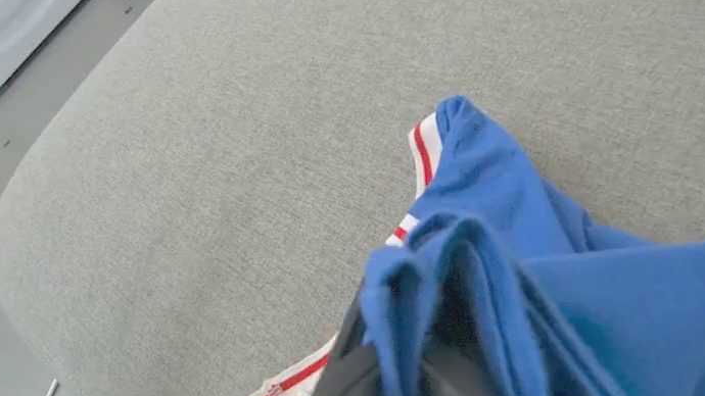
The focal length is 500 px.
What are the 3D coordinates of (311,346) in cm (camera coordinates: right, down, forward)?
(-2.0, 7.1, 23.9)

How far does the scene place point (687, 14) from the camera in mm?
238

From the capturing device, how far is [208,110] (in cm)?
38.9

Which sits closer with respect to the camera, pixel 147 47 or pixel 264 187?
pixel 264 187

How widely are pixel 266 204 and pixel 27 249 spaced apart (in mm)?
243

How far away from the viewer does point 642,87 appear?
22.5 cm

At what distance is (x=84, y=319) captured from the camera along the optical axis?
1.134 feet

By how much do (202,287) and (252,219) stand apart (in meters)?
0.049

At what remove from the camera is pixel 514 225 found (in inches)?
7.57

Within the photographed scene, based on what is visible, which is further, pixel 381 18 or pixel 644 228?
pixel 381 18

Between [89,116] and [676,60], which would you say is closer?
[676,60]

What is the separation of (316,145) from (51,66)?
71.51 inches

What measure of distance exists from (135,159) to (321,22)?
0.571ft

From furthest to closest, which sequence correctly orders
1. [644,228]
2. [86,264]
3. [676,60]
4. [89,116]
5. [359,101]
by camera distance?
[89,116]
[86,264]
[359,101]
[676,60]
[644,228]

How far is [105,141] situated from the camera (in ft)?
1.474

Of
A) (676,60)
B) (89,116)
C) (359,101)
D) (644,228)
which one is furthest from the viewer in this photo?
(89,116)

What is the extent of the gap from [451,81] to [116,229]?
25.1 cm

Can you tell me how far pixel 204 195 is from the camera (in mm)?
338

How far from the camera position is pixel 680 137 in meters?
0.201

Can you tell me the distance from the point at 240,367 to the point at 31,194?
0.317 meters

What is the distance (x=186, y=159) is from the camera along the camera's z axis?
0.370m

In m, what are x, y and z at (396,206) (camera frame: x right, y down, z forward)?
(0.023, 0.004, 0.253)

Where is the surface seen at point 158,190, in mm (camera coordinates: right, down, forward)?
(-132, -4, 368)
